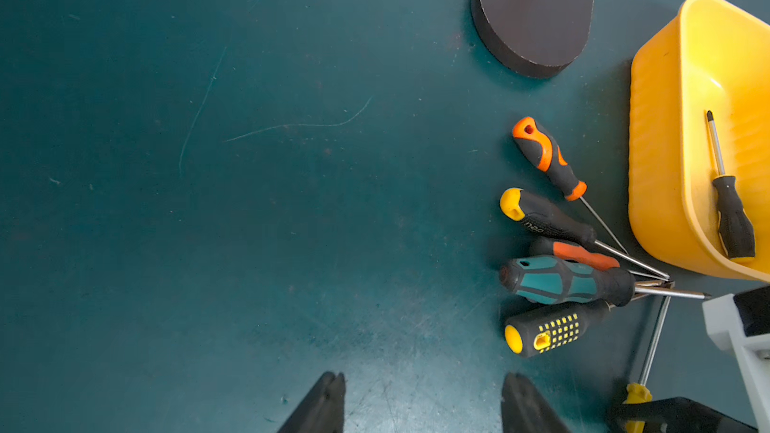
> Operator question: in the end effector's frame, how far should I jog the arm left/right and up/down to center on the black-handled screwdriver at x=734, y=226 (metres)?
Go 0.301 metres right and 0.061 metres down.
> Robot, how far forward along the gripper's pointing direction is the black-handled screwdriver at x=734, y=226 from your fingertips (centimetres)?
Still 20.9 centimetres.
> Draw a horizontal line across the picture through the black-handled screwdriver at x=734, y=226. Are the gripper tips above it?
No.
